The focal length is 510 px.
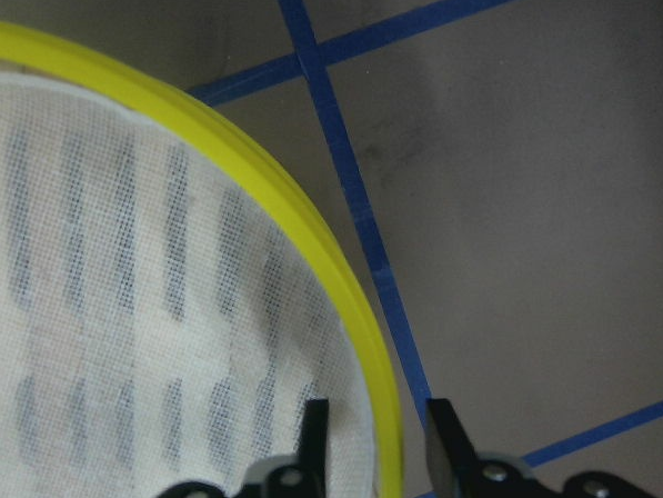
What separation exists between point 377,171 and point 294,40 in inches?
2.66

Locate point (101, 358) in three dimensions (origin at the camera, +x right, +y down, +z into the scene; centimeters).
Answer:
(-6.7, 3.2, 15.2)

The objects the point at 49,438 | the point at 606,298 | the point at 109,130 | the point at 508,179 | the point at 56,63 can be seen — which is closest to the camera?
the point at 56,63

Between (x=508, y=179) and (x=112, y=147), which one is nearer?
(x=112, y=147)

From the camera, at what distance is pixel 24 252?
0.142 meters

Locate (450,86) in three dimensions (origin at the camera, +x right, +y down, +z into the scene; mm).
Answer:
(54, -74, 231)

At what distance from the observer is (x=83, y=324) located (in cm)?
14.9

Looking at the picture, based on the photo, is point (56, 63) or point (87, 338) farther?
point (87, 338)

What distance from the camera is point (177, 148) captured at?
5.37 inches

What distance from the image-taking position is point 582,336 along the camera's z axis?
27.1cm

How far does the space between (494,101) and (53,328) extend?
19.9cm

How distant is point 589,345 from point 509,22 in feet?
0.558

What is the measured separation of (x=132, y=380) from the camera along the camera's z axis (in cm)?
15.5

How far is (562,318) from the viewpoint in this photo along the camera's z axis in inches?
10.51

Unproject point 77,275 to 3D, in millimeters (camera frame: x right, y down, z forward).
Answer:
(-71, 7, 145)

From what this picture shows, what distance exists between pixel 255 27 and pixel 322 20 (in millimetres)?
29

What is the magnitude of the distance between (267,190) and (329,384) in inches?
2.58

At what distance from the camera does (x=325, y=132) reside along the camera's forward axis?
0.756 feet

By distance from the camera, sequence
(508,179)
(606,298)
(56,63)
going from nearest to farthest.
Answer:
(56,63) < (508,179) < (606,298)

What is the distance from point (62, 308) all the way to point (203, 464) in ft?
0.209

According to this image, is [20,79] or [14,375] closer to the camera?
[20,79]

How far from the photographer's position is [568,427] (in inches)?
11.21

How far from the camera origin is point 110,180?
13.9 cm
